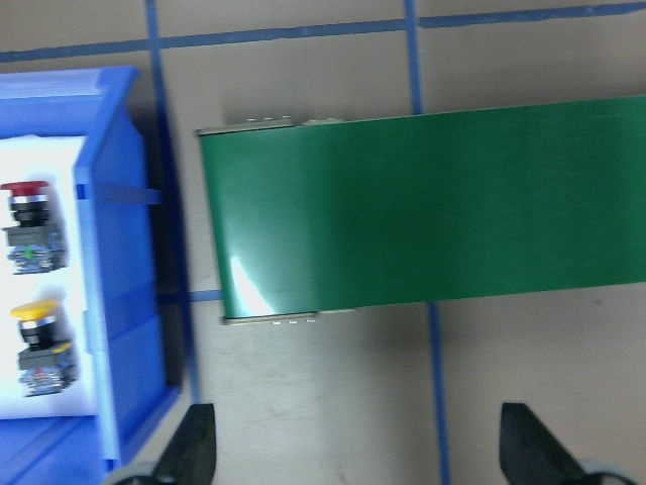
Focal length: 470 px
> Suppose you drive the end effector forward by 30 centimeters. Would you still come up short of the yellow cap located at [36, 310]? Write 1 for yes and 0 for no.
0
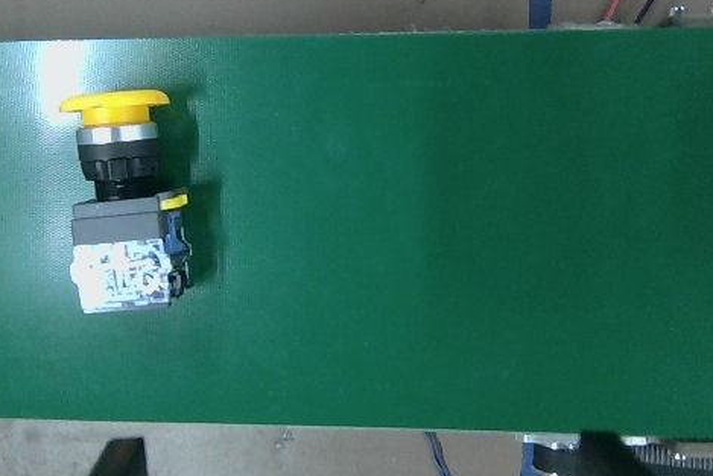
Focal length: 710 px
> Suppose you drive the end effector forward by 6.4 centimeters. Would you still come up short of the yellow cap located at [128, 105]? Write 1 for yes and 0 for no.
1
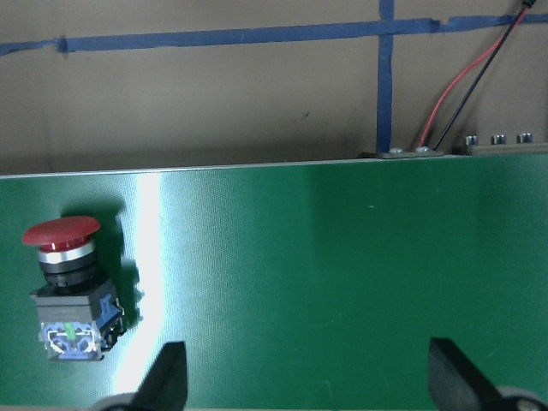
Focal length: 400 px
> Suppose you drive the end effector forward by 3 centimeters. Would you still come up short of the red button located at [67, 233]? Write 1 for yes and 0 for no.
1
